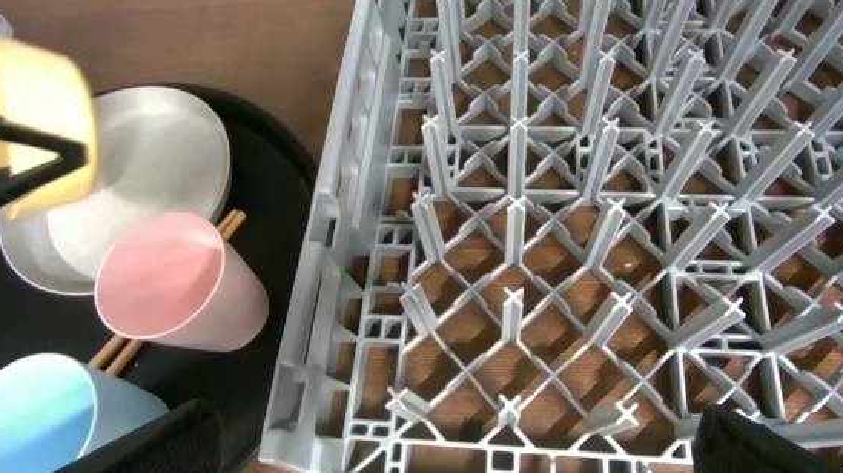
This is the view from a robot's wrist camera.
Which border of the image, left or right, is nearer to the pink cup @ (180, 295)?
left
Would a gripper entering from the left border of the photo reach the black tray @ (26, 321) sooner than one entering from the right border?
yes
